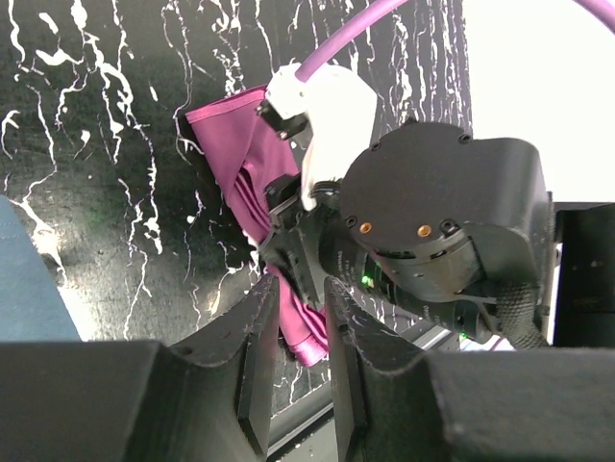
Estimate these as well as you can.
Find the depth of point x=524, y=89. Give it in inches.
27.4 inches
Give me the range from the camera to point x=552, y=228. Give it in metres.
0.173 metres
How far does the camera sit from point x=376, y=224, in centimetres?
13.6 centimetres
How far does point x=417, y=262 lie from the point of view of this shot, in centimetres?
13.5 centimetres
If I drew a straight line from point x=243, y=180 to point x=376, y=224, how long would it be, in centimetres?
19.0 centimetres
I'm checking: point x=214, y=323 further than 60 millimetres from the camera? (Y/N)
Y
